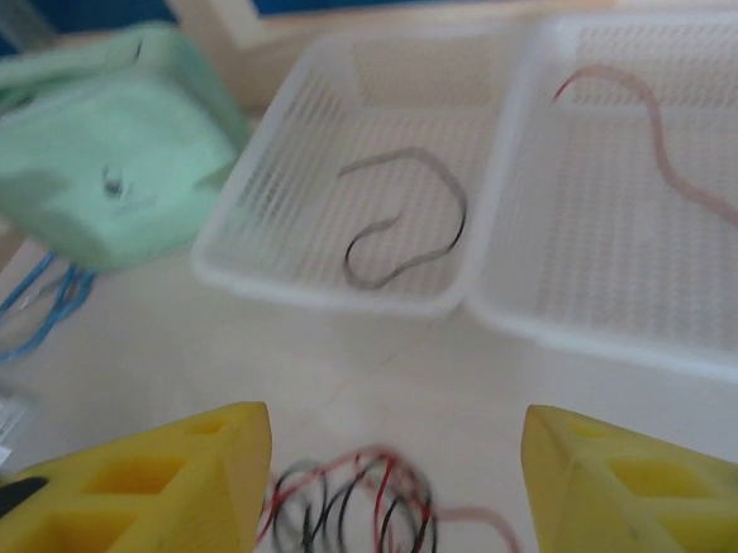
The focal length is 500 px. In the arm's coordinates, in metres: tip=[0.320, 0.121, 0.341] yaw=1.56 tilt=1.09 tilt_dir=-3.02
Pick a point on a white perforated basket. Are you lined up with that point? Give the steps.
White perforated basket: at (605, 265)
Where the gripper would land if lowered straight down: (508, 550)
Gap right in the image ≈ 0.114 m
Gap up in the image ≈ 0.217 m
Image right, in the arm's axes = (cos(yaw), sin(yaw)) = (cos(1.56), sin(1.56)) = (0.011, 1.000)
Image up, in the arm's axes = (-sin(yaw), cos(yaw)) = (-1.000, 0.011)
Move = gap right × image right + gap up × image up = 0.114 × (0.011, 1.000) + 0.217 × (-1.000, 0.011) = (-0.216, 0.116) m
New position = tip + move = (0.320, 0.121) + (-0.216, 0.116) = (0.104, 0.237) m
Length of the move = √((-0.216)² + 0.116²) = 0.245 m
Lined up (within 0.02 m)? 0.245 ≥ 0.02, so no
